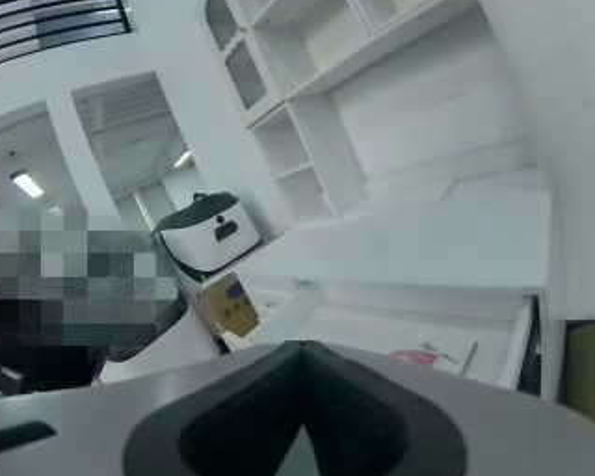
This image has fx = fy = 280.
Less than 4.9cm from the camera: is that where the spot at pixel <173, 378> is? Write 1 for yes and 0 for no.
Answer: 0
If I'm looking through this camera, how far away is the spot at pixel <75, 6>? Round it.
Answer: about 176cm
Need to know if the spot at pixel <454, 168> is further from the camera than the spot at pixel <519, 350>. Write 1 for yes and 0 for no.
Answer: 1
